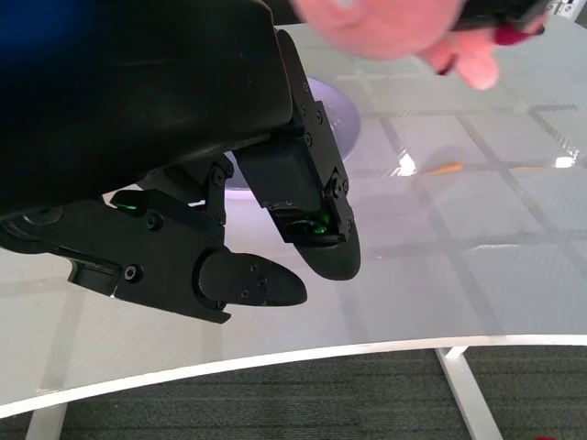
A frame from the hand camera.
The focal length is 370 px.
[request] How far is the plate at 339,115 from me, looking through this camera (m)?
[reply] 0.353 m.
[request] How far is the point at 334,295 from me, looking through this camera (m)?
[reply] 0.246 m.
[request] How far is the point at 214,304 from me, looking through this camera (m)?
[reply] 0.109 m.
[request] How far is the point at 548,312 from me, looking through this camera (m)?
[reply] 0.244 m.
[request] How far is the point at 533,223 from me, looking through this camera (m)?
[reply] 0.300 m.
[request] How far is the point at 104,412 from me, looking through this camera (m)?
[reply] 0.858 m.
